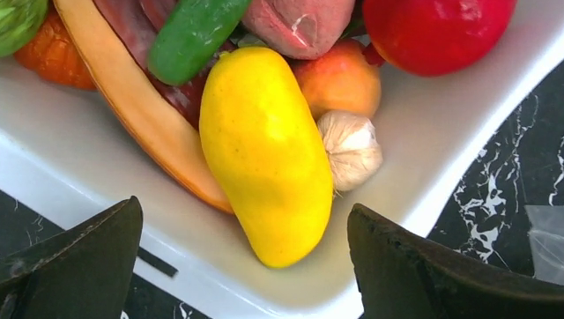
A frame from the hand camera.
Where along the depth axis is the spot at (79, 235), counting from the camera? The camera is 0.099 meters from the spot at (79, 235).
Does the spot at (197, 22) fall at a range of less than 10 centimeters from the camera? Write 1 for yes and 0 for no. 0
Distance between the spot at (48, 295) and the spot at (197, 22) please 0.145 meters
